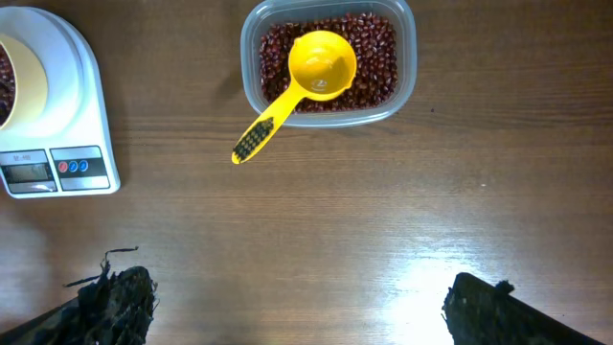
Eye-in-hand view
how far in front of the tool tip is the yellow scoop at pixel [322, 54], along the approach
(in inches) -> The yellow scoop at pixel [322, 54]: 9.9 in.
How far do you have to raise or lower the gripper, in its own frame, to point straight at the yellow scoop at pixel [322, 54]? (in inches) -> You'd move 2.0 in up.
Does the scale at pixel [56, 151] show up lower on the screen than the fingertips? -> Nope.
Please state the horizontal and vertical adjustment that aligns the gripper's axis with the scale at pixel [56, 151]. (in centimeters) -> It's 30.9 cm left and 6.5 cm down in the gripper's frame.
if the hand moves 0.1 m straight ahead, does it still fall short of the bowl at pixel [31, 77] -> Yep
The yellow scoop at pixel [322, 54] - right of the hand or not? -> Yep
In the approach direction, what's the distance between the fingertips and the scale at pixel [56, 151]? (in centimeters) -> Around 28.3 cm to go.
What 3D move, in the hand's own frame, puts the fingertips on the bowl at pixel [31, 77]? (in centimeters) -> In the end effector's own frame, reaching the bowl at pixel [31, 77] takes a move of 28.7 cm left, 2.8 cm up and 26.0 cm forward.
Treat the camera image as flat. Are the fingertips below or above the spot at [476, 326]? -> In the camera image, the fingertips are above the spot at [476, 326].
